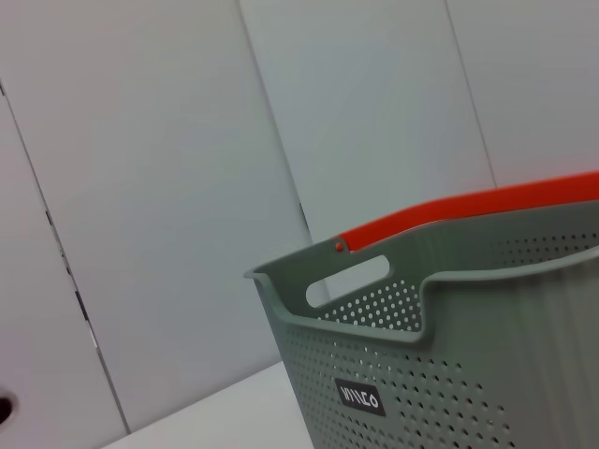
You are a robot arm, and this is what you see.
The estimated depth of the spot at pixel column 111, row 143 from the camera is 0.837 metres.
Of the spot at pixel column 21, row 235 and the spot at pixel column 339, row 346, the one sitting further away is the spot at pixel column 21, row 235.
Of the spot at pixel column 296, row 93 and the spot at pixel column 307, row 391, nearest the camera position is the spot at pixel column 307, row 391.
